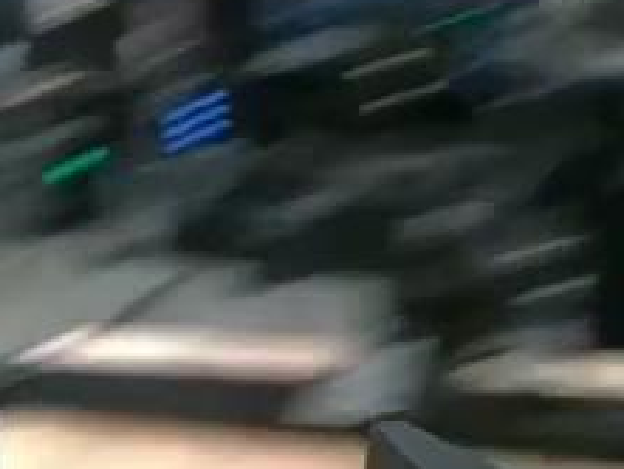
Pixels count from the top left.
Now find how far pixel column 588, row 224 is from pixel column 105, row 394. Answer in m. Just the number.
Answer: 0.62
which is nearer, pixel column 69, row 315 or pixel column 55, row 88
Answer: pixel column 69, row 315
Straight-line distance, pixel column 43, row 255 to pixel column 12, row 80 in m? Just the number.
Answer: 1.03
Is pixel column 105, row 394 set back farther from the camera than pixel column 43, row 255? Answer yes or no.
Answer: no
